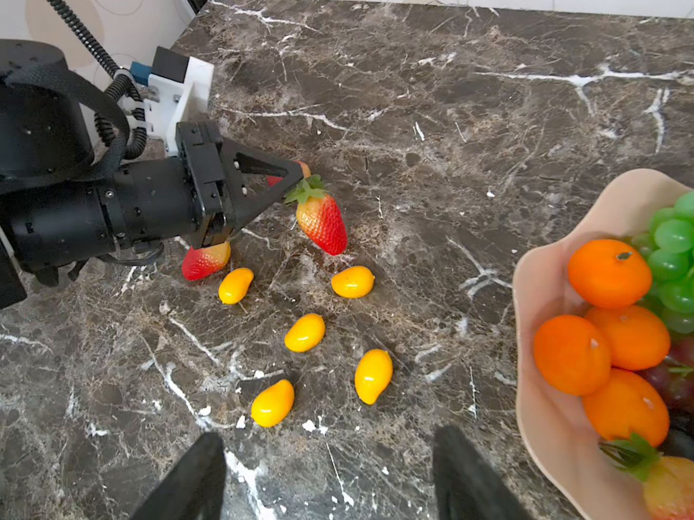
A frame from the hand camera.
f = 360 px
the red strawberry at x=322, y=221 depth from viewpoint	31.4 cm
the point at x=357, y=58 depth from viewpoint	45.7 cm
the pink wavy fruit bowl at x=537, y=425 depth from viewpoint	21.3 cm
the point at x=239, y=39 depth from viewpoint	54.3 cm
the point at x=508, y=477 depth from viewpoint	25.8 cm
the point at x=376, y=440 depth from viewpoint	28.5 cm
